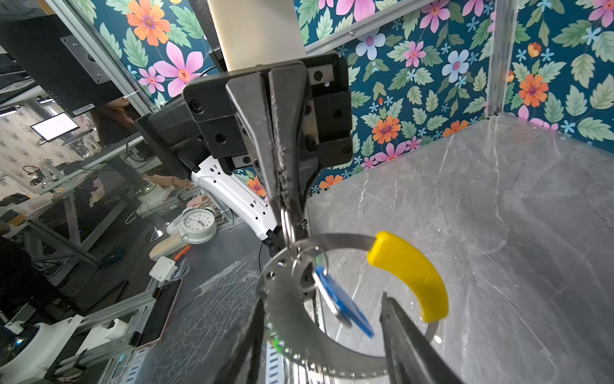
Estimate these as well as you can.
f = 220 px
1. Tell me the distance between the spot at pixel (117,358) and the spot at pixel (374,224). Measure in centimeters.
74.7 centimeters
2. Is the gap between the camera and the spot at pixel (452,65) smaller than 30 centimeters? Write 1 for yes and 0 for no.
0
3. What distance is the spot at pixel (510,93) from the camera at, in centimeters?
70.3 centimeters
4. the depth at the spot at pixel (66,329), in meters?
0.644 meters
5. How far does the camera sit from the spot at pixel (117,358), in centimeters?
55.9 centimeters
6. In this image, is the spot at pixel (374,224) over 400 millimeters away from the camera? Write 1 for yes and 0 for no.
1
